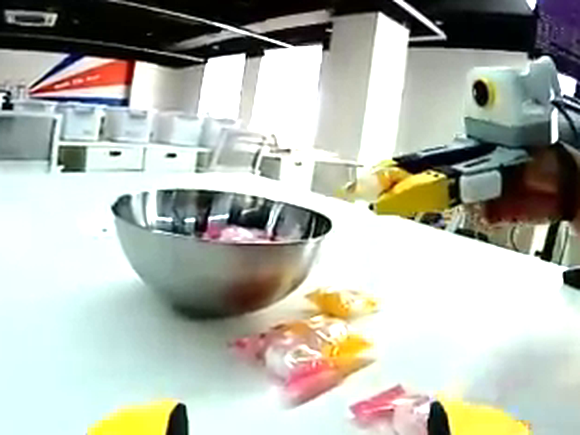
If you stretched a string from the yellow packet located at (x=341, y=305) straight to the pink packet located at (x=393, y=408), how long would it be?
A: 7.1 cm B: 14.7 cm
B
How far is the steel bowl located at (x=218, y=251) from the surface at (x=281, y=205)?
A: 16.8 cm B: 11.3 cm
A
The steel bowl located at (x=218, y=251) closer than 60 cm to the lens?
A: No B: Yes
B
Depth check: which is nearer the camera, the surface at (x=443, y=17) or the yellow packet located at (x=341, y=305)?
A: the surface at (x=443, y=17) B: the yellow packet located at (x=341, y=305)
B
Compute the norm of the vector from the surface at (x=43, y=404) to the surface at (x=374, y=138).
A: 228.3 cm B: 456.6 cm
B
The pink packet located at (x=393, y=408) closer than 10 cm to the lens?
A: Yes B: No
B
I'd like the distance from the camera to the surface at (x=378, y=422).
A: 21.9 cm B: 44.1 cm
A
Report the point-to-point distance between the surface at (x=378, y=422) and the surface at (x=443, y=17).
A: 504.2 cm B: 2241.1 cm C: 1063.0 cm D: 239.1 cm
A
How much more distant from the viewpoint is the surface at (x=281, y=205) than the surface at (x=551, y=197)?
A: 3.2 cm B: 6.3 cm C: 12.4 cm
C
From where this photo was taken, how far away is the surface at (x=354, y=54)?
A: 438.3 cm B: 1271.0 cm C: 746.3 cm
A
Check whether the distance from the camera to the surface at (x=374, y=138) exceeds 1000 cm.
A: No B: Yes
A
